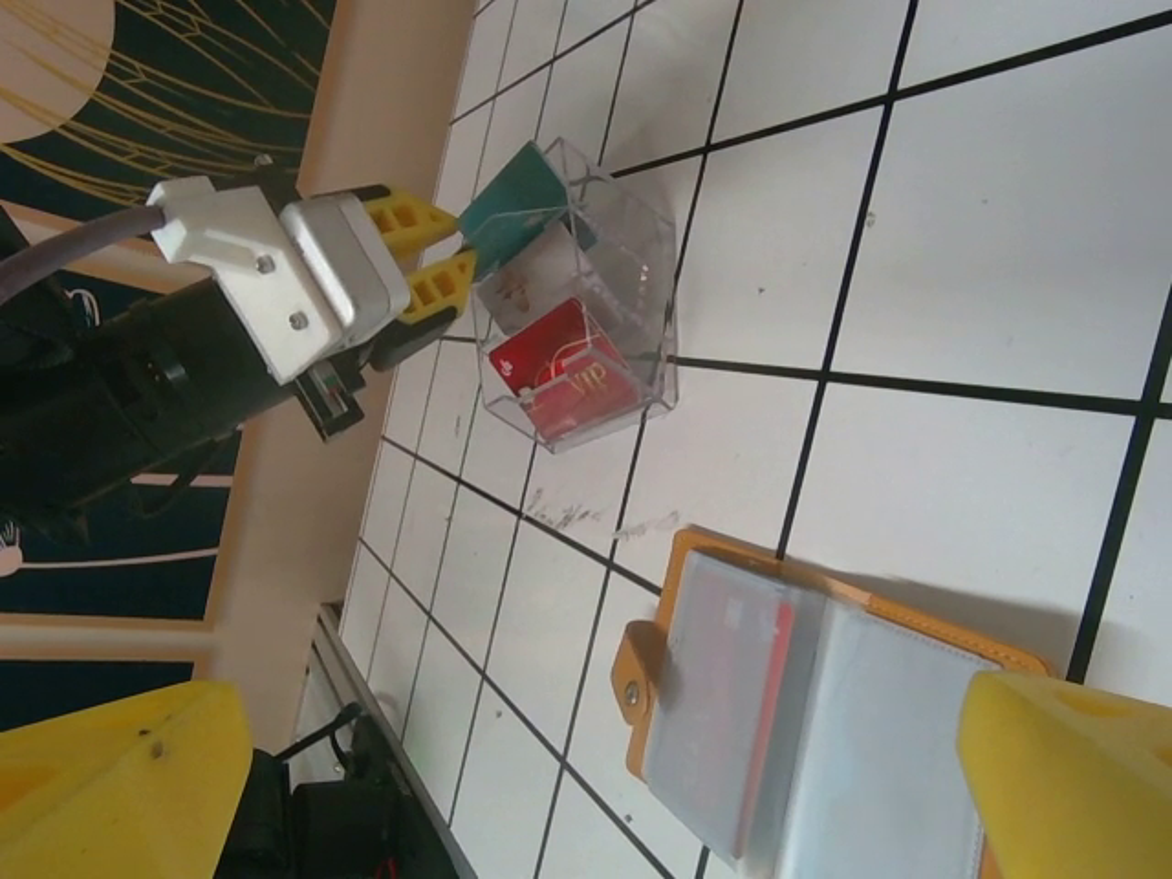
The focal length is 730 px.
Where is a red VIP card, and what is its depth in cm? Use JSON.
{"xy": [559, 358], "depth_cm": 34.1}
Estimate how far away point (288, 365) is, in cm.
23.8
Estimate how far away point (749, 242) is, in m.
0.300
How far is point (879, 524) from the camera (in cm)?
22.7
